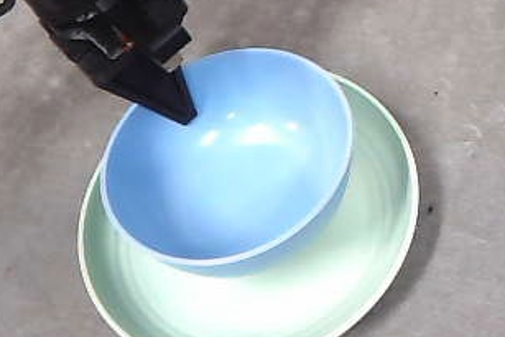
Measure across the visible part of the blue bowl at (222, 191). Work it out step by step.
Physical size ≈ 13.5 cm
Edge pixels: (133, 239), (336, 85)
Apparent size = √((336 − 133)² + (239 − 85)²) = 255 px
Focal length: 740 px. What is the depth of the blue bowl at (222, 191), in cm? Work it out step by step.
Depth = focal length × physical size / apparent size = 740 × 13.5 / 255 = 39.2 cm
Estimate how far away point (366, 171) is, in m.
0.441
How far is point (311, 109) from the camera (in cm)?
40.9
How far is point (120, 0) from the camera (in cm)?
35.9
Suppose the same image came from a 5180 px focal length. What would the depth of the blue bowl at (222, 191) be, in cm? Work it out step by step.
Depth = focal length × physical size / apparent size = 5180 × 13.5 / 255 = 274.2 cm
